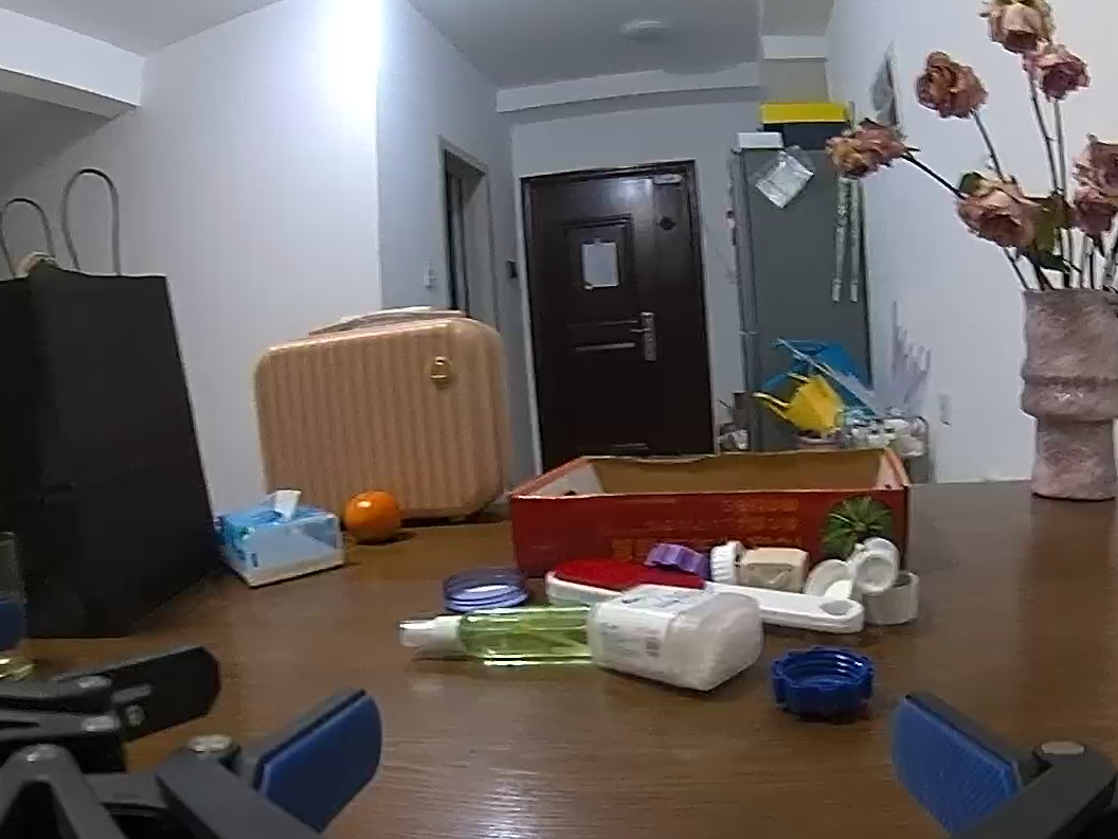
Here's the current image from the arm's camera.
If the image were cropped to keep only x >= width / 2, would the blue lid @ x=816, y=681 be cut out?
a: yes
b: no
b
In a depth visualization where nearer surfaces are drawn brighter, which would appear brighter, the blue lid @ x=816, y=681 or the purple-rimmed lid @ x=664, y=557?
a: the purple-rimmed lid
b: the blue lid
b
